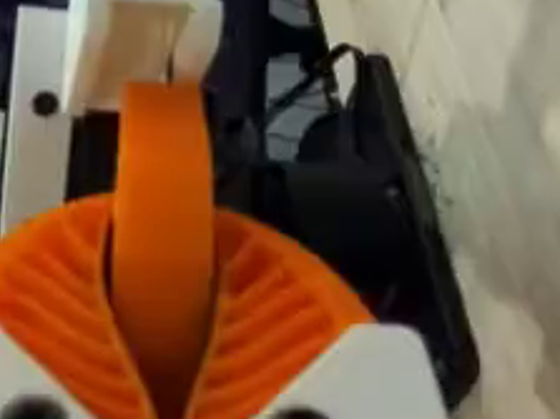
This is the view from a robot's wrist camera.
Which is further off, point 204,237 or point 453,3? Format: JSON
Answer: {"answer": "point 453,3"}
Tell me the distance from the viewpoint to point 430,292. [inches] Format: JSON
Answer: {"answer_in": 16.7}
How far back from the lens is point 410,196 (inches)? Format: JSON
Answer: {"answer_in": 17.8}
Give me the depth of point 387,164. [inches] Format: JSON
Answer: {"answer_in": 18.7}
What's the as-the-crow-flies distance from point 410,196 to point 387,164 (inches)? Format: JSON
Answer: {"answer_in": 1.2}
